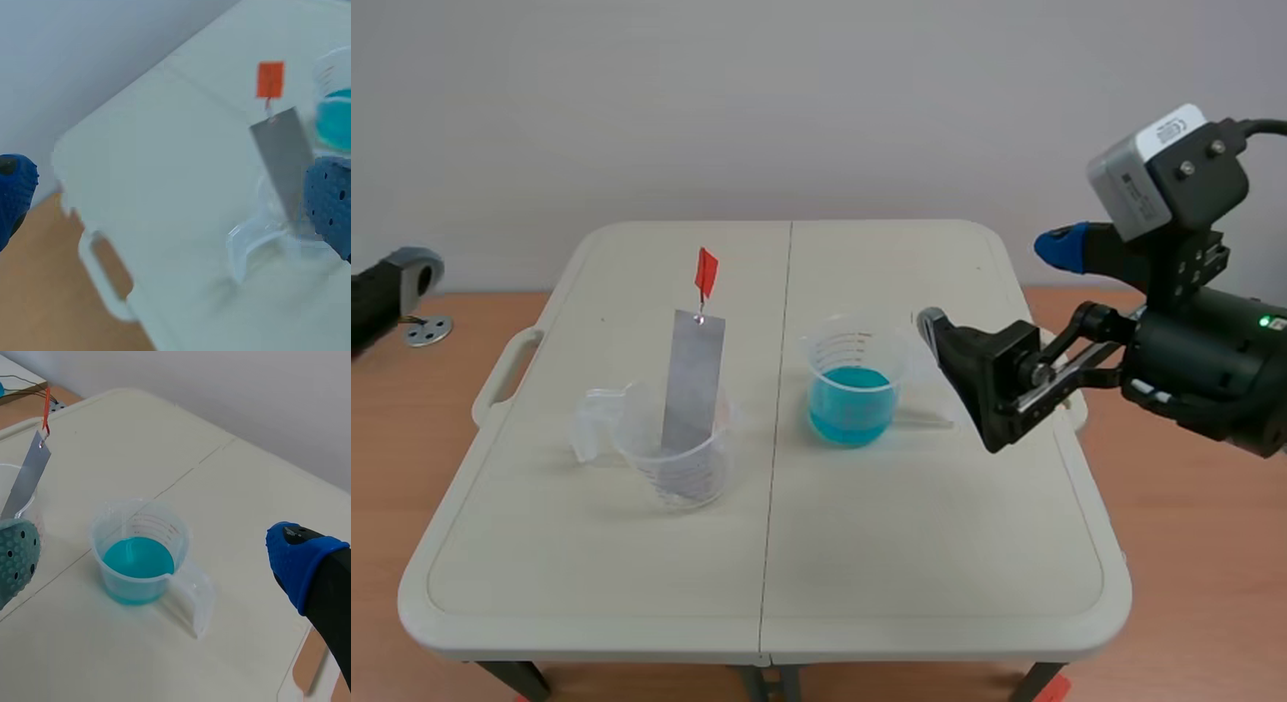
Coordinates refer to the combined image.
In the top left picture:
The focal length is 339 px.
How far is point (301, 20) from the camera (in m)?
0.560
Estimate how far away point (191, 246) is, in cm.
40.0
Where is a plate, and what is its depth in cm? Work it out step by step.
Location: (284, 156)
Opposite edges: (268, 175), (313, 155)
Size in pixels = √((313 - 268)² + (175 - 155)²) = 49 px
Real size ≈ 4.6 cm
Distance = focal length × real size / size in pixels = 339 × 4.6 / 49 = 31.8 cm
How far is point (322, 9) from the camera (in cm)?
55.5
